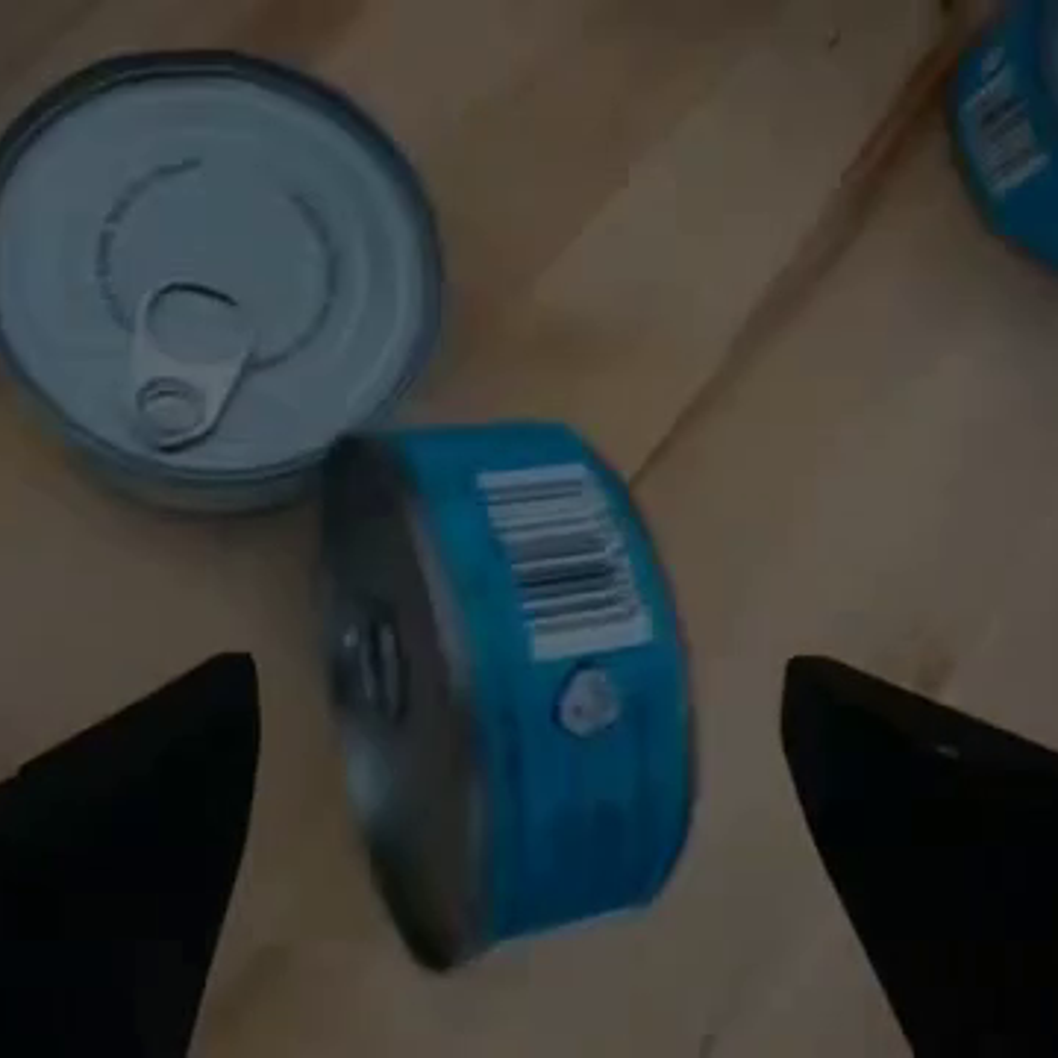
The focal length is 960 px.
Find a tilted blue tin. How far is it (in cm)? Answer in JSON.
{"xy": [512, 692], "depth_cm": 11.8}
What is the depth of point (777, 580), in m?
0.23
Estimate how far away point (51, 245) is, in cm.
16.7
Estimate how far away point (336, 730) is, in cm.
19.2
